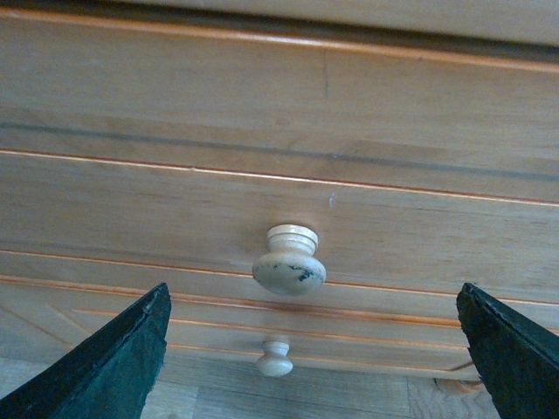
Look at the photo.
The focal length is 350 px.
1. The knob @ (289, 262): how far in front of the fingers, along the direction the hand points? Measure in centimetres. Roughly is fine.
roughly 1 cm
